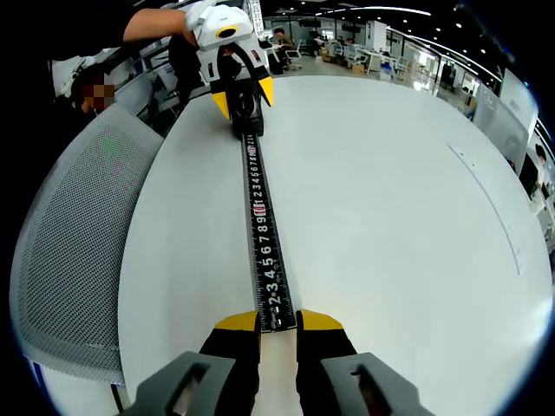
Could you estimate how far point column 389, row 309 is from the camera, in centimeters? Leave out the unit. 11.5
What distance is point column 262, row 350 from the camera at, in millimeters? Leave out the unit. 111
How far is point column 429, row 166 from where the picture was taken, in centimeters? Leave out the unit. 18.8
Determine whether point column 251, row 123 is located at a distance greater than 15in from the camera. no
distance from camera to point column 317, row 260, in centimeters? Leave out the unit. 14.4
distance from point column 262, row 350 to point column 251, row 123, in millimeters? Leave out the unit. 269
